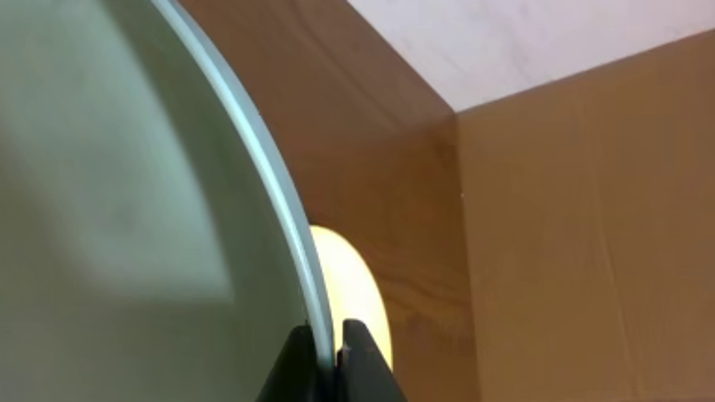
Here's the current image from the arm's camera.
Looking through the camera, point (x=399, y=361) is about 62.0 cm away.
Measured from the camera, point (x=473, y=116) is 91.4 cm away.
As for point (x=578, y=41) and point (x=30, y=293), the farther away is point (x=578, y=41).
The direct distance between point (x=615, y=88) and point (x=578, y=41) works out to 7.7 cm.
